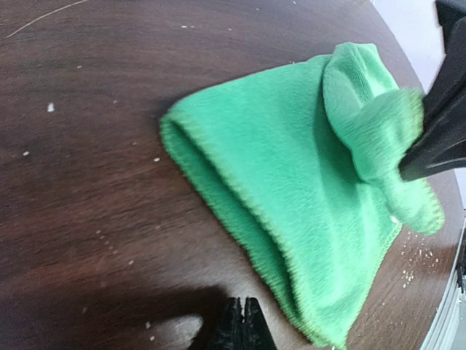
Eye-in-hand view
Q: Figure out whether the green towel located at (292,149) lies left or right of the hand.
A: Right.
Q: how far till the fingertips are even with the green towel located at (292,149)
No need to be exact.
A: Roughly 6 cm.
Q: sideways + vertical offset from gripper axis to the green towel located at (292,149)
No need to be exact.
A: Right by 3 cm, then up by 5 cm.
